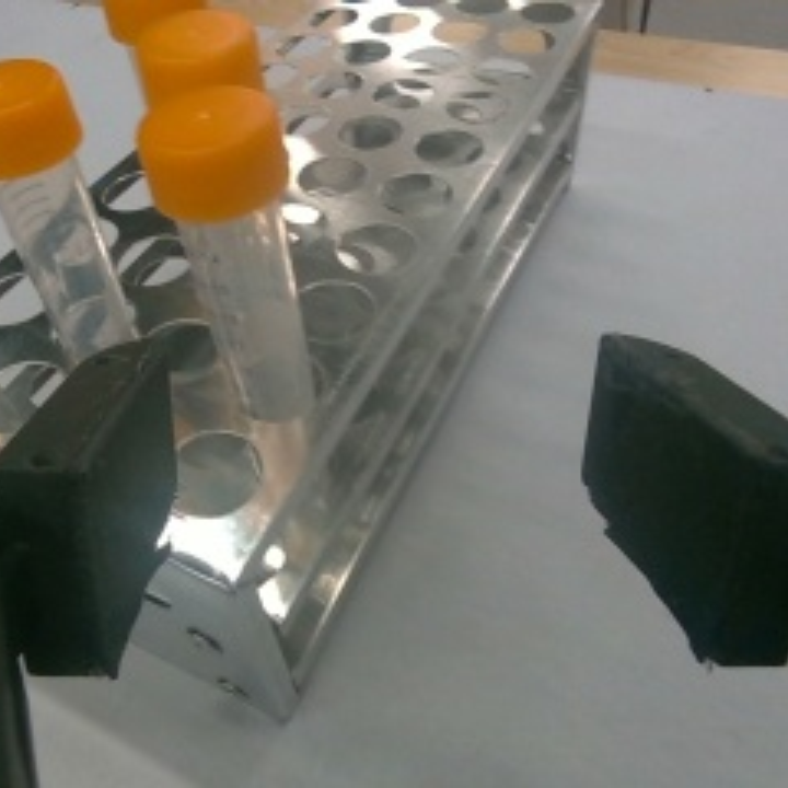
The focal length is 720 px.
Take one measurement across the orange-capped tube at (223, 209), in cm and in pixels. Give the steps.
Real size ≈ 5.8 cm
Edge pixels: (199, 89), (265, 417)
Size in pixels = sqrt((265 - 199)^2 + (417 - 89)^2) = 335 px
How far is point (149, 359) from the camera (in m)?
0.092
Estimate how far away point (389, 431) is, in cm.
17.5
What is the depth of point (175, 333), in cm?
15.5
